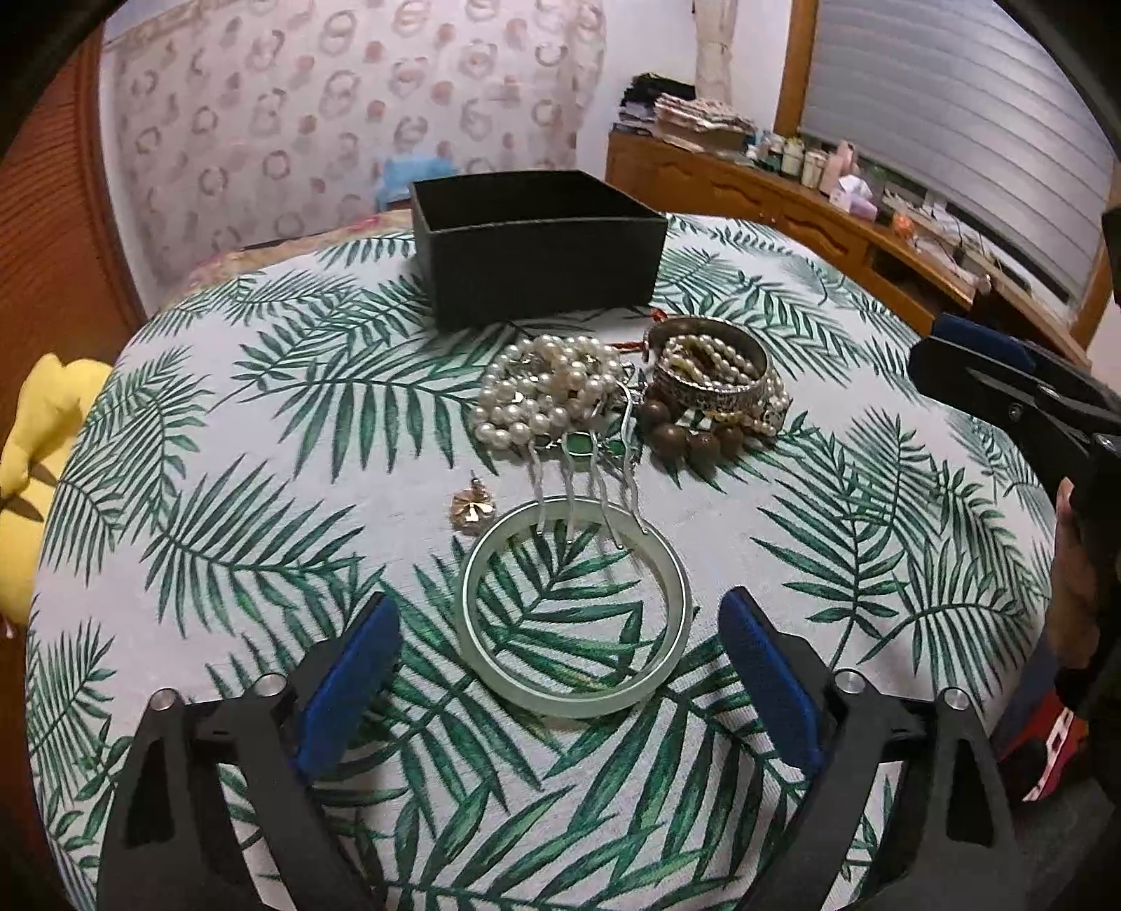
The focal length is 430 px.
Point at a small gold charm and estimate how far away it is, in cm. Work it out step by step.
Position in the image: (473, 507)
Edges: (453, 523), (488, 491)
Apparent size = √((488 - 453)² + (523 - 491)²) = 47 px
Physical size ≈ 1.6 cm
Distance = focal length × physical size / apparent size = 430 × 1.6 / 47 = 14.6 cm
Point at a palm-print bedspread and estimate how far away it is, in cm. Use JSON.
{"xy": [266, 466], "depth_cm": 15.0}
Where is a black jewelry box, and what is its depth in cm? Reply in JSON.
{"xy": [508, 244], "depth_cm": 18.2}
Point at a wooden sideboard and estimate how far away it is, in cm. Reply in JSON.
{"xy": [671, 179], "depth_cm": 149.0}
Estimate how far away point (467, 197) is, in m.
0.254
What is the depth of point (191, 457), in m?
0.149
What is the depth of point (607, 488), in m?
0.157
